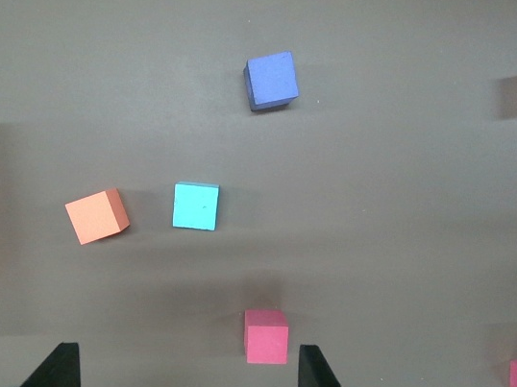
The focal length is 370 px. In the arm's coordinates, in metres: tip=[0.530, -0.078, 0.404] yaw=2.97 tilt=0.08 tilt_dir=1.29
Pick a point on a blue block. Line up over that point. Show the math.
Blue block: pixel (195, 207)
Where the gripper would land: (209, 214)
Gap right in the picture ≈ -0.019 m
Gap up in the picture ≈ 0.009 m
Picture right, in the arm's axes = (cos(yaw), sin(yaw)) = (cos(2.97), sin(2.97)) = (-0.985, 0.171)
Picture up, in the arm's axes = (-sin(yaw), cos(yaw)) = (-0.171, -0.985)
Move = gap right × picture right + gap up × picture up = -0.019 × (-0.985, 0.171) + 0.009 × (-0.171, -0.985) = (0.017, -0.012) m
New position = tip + move = (0.530, -0.078) + (0.017, -0.012) = (0.547, -0.090) m
Distance to move = √(0.017² + (-0.012)²) = 0.021 m
Lined up before the move (within 0.02 m)? 0.021 ≥ 0.02, so no
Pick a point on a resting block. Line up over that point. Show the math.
Resting block: pixel (265, 335)
Where the gripper would land: (209, 214)
Gap right in the picture ≈ 0.078 m
Gap up in the picture ≈ -0.179 m
Picture right, in the arm's axes = (cos(yaw), sin(yaw)) = (cos(2.97), sin(2.97)) = (-0.985, 0.171)
Picture up, in the arm's axes = (-sin(yaw), cos(yaw)) = (-0.171, -0.985)
Move = gap right × picture right + gap up × picture up = 0.078 × (-0.985, 0.171) + (-0.179) × (-0.171, -0.985) = (-0.046, 0.190) m
New position = tip + move = (0.530, -0.078) + (-0.046, 0.190) = (0.484, 0.112) m
Distance to move = √((-0.046)² + 0.190²) = 0.195 m
Lined up before the move (within 0.02 m)? 0.195 ≥ 0.02, so no
